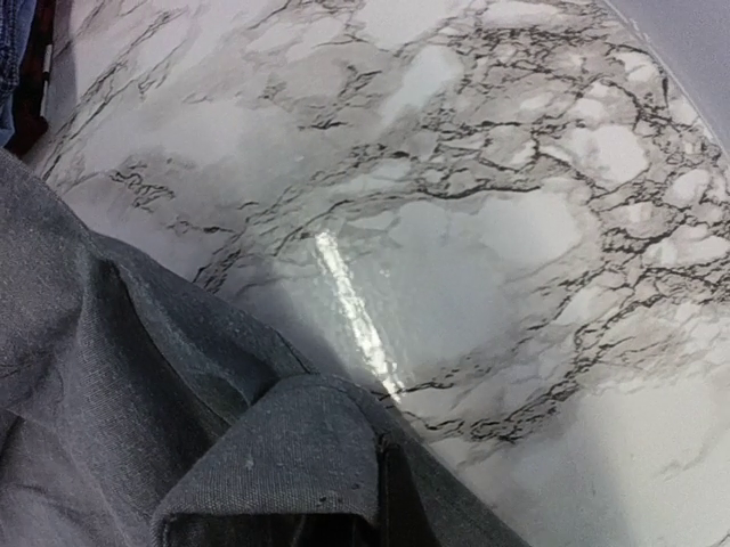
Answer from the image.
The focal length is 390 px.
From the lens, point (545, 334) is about 10.5 centimeters away.
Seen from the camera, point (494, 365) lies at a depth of 10.7 centimeters.
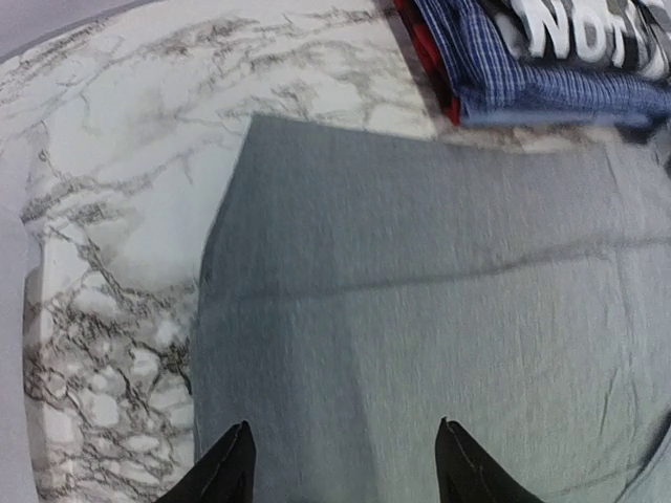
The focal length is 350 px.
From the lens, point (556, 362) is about 20.8 centimeters away.
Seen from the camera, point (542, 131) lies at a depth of 25.1 centimeters.
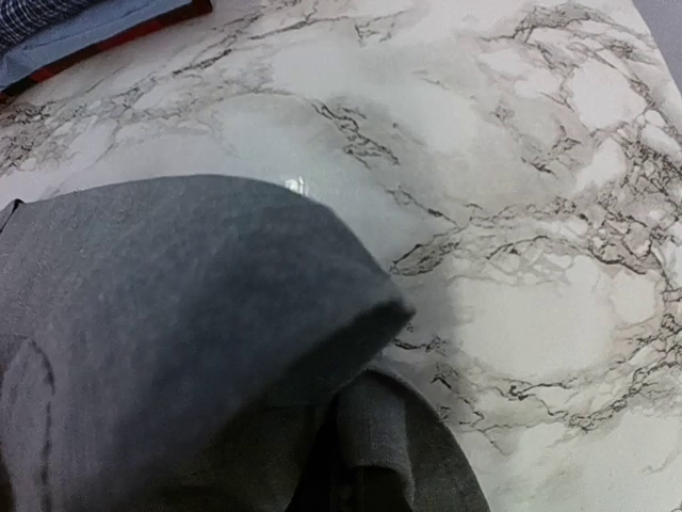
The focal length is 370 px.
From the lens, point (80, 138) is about 15.0 centimeters away.
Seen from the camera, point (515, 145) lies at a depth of 13.9 centimeters.
